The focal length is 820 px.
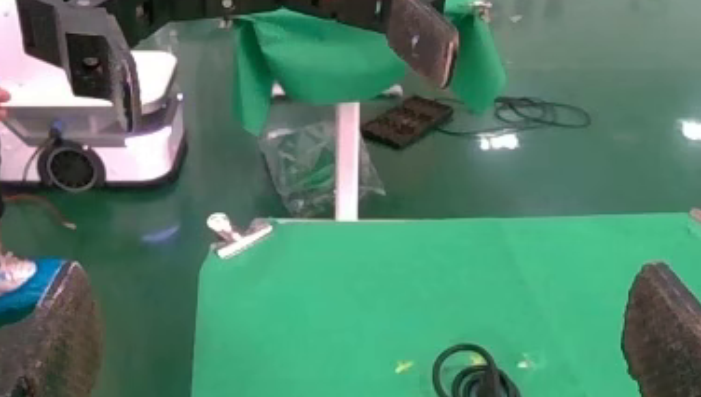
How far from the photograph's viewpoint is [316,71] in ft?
5.967

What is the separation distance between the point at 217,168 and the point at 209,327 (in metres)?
1.870

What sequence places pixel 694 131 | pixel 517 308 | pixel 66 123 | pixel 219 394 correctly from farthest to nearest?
1. pixel 694 131
2. pixel 66 123
3. pixel 517 308
4. pixel 219 394

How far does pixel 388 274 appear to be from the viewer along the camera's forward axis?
85.5 centimetres

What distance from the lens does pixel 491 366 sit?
2.389 feet

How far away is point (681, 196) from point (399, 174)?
82.5cm

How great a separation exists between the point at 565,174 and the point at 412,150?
474 mm

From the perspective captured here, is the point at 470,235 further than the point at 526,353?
Yes

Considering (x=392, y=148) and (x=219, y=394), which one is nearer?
(x=219, y=394)

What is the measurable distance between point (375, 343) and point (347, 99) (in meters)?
1.170

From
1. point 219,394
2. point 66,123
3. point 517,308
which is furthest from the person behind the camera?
point 66,123

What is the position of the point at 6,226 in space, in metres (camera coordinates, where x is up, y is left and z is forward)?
(-0.081, 0.991, 2.284)

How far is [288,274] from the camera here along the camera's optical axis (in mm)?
852

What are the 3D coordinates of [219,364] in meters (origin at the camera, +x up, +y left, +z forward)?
(-0.152, 0.121, 0.734)

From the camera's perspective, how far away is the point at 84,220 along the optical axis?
2.325 metres

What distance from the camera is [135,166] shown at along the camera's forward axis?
242.3 centimetres

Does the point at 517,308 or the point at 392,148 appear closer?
the point at 517,308

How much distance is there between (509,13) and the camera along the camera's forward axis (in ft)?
11.944

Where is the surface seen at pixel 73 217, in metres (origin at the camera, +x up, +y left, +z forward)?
(-0.055, 0.815, 2.347)

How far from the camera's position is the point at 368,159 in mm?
2566

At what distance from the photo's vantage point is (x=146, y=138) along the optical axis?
2.392 meters

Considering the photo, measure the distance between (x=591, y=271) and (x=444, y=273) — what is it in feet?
0.512

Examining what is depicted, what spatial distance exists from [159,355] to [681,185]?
1.614 meters
